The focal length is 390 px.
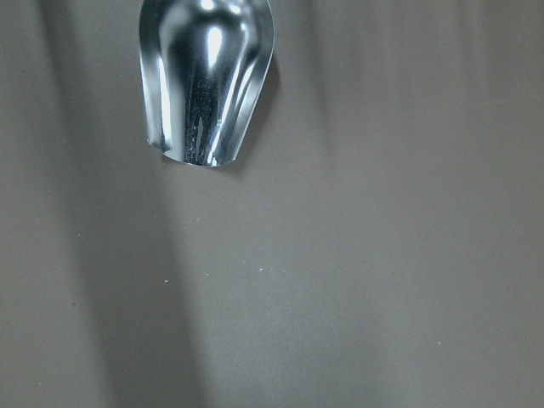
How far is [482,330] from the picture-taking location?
0.36m

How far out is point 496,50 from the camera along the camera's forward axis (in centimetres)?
32.3

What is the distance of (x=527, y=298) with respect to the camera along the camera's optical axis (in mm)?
356

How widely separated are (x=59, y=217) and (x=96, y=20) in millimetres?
162

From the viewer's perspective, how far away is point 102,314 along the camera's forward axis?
343 millimetres

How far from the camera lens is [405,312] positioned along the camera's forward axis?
0.35 m

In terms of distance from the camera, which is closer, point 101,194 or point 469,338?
point 101,194

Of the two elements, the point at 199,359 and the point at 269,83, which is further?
the point at 199,359

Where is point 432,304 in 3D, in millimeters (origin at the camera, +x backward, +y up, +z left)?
(-353, -92, -143)

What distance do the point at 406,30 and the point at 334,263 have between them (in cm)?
20.2

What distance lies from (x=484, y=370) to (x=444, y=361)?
0.131 ft

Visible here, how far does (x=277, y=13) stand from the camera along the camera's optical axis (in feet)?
1.03

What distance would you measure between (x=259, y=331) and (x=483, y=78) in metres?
0.29

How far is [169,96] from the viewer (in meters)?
0.30

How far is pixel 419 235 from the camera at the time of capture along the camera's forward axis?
1.126ft

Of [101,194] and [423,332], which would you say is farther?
[423,332]

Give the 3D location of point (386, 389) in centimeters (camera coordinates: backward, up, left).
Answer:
(-36.3, -17.3, -10.5)

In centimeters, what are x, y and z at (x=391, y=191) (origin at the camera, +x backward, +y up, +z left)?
(-33.7, 0.9, -10.1)

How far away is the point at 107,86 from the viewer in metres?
0.32

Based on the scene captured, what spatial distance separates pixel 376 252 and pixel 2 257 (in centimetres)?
32.0

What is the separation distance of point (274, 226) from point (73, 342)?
205 mm
